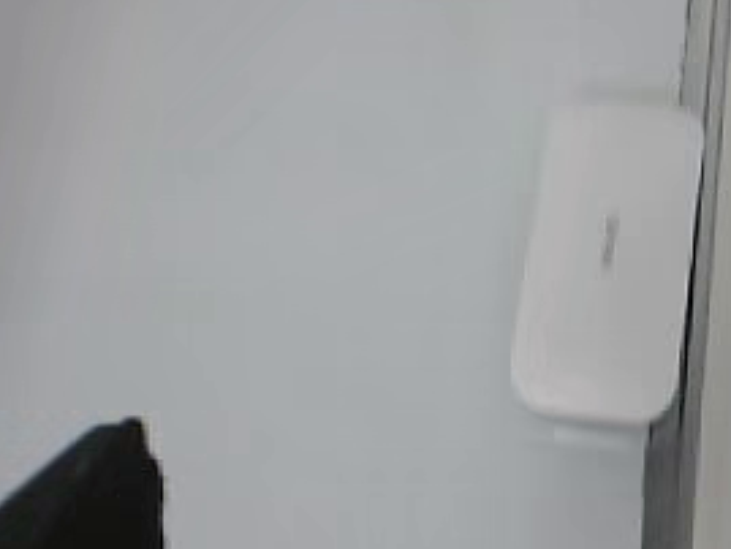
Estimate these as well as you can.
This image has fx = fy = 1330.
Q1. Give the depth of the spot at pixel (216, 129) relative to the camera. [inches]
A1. I'd say 23.3 inches.

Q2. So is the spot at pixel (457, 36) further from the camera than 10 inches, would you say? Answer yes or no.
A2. yes

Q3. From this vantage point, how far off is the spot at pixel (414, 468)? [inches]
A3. The spot at pixel (414, 468) sits about 20.3 inches away.

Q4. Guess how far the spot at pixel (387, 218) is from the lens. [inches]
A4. 22.1 inches.

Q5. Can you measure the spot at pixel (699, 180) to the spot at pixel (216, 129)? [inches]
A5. It comes to 8.3 inches.

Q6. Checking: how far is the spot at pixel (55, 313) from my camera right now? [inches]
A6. It's 22.5 inches away.

